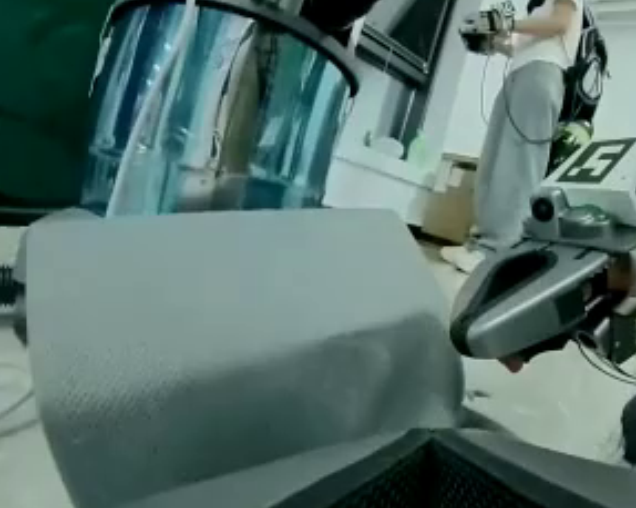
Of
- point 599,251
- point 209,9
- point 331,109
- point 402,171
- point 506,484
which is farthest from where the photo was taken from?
point 402,171

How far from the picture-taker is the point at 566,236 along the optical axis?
185 millimetres

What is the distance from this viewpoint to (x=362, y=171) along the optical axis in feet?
5.349

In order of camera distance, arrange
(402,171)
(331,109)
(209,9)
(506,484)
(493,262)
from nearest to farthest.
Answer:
(506,484) → (493,262) → (209,9) → (331,109) → (402,171)

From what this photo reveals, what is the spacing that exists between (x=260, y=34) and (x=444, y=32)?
2.203 meters

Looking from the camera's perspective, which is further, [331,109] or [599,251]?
[331,109]

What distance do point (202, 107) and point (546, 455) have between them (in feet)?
1.086

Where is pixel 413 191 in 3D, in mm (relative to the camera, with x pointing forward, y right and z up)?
(1827, 526, 359)

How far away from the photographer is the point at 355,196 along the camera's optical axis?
5.412 ft

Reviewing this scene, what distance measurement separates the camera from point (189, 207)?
0.306 m

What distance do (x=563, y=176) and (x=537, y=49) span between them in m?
1.168

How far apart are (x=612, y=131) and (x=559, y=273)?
303.2cm

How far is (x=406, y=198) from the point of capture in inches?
71.54

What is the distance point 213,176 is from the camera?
0.309m

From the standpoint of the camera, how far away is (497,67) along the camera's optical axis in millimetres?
1859

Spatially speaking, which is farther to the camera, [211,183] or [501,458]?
[211,183]

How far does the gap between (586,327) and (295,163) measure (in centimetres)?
31.0

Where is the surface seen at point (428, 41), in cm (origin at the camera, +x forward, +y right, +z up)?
(189.4, 64.0, 140.3)

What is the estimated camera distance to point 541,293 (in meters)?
0.154

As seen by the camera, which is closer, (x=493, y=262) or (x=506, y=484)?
(x=506, y=484)

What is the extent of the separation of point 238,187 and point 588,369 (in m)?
0.551

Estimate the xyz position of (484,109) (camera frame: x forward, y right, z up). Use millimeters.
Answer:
(1887, 1024, 963)

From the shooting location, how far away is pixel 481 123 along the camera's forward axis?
1.906 m
